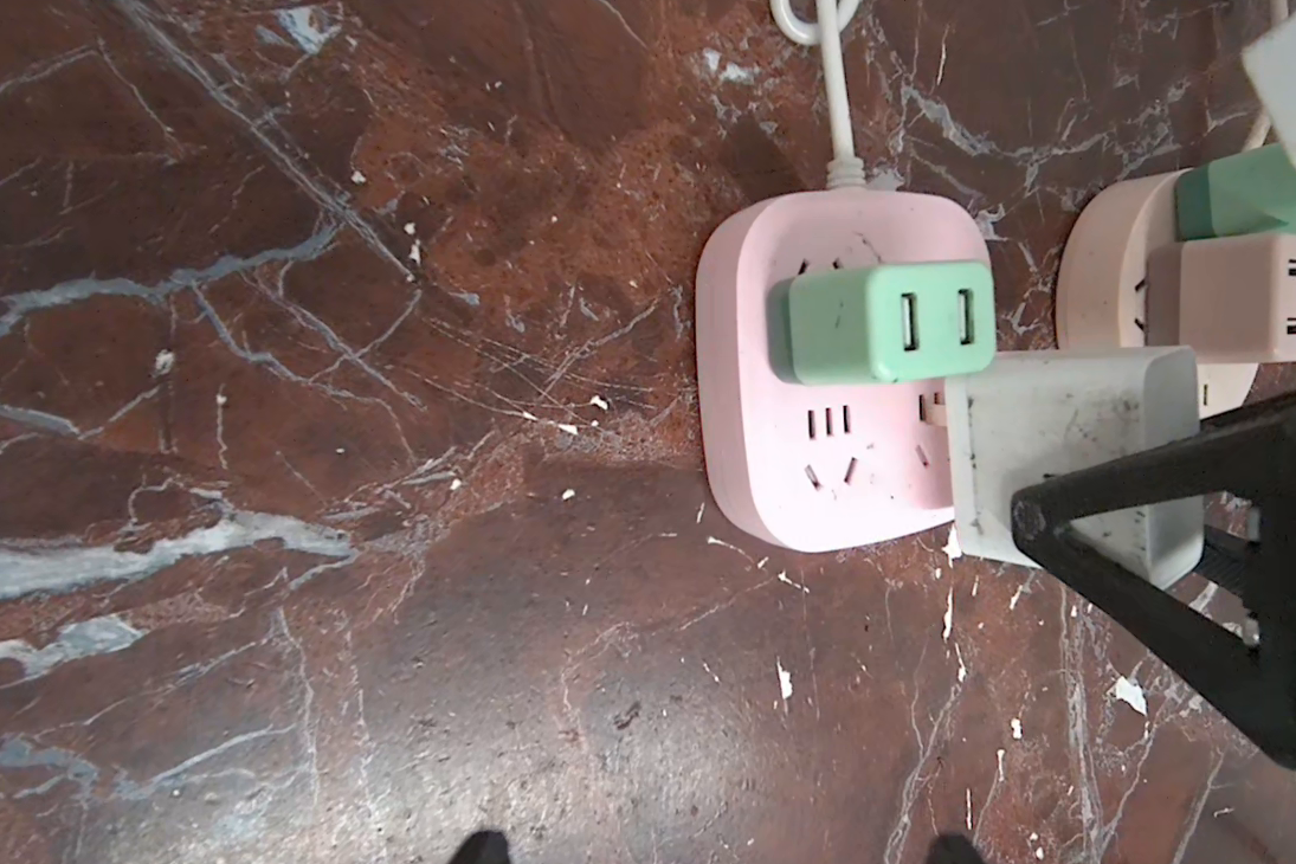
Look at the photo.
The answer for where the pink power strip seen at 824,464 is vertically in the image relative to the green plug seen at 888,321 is down.
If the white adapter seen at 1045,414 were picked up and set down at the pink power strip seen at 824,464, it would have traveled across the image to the left.
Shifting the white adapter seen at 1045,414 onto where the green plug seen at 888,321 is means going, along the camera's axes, 4.6 cm left, 2.0 cm up and 2.5 cm back.
